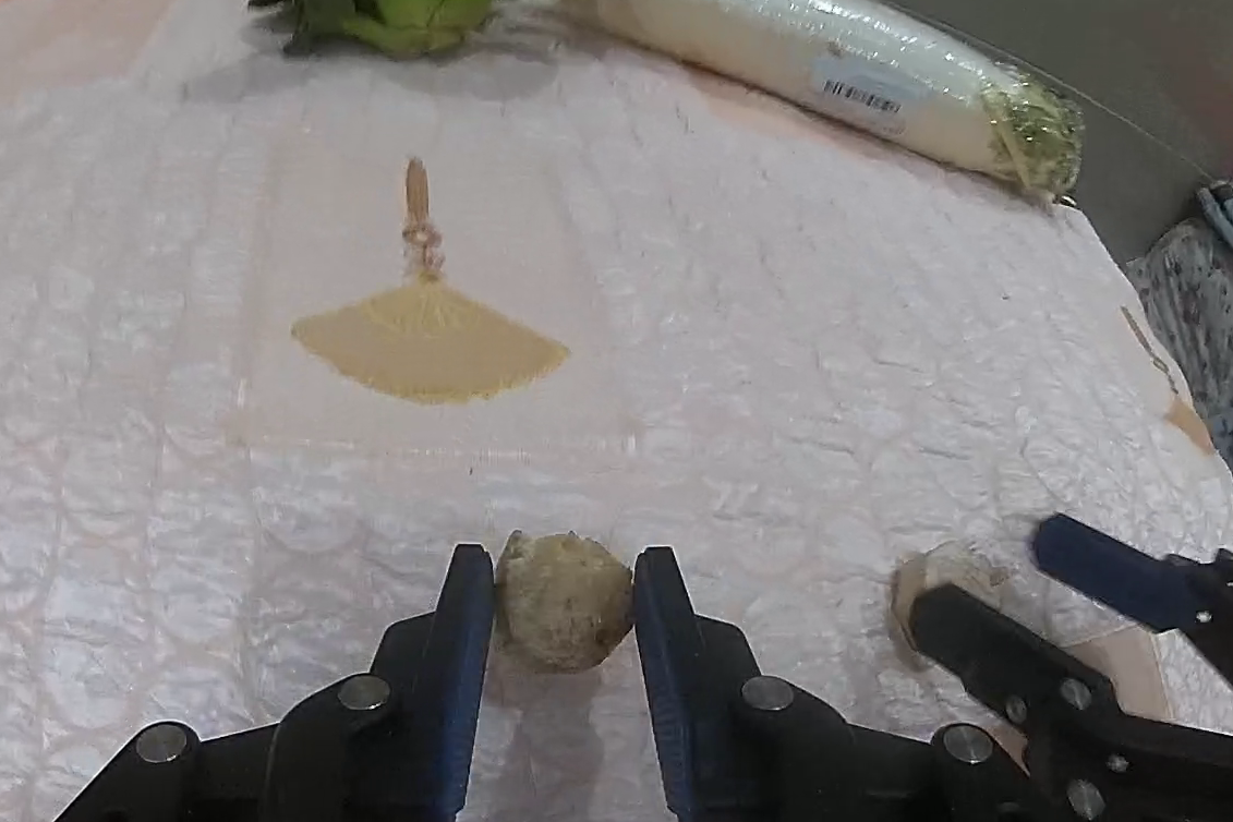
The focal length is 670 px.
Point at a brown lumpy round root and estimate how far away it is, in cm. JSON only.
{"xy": [566, 617], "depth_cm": 12.5}
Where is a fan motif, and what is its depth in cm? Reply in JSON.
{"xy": [433, 353], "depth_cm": 18.2}
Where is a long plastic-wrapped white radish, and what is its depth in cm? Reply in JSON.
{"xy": [820, 37], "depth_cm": 26.7}
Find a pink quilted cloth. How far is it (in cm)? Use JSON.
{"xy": [24, 353], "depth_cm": 15.3}
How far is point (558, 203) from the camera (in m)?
0.23
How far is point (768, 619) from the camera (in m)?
0.16
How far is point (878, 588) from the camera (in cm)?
16.6
